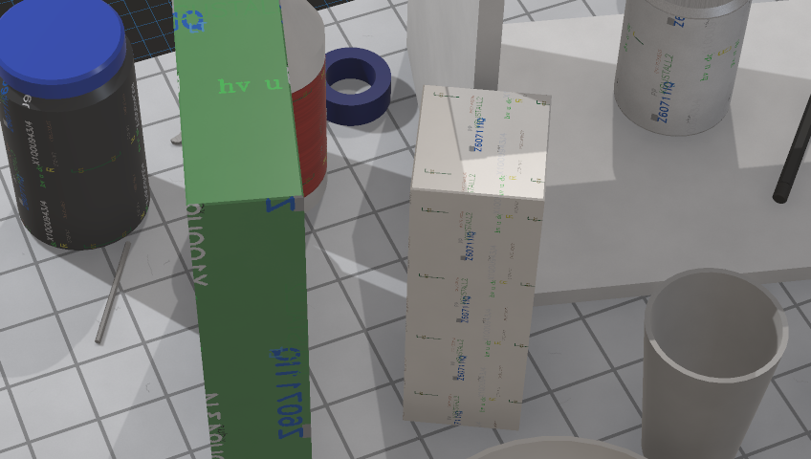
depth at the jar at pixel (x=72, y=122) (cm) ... 109.5
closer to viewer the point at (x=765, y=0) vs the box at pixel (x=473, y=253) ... box at pixel (x=473, y=253)
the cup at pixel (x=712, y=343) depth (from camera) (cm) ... 107.6
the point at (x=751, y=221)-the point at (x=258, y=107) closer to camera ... point at (x=258, y=107)
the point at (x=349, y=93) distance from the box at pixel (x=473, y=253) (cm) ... 30.7
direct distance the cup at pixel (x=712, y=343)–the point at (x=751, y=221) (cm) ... 14.2
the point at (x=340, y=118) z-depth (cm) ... 125.1
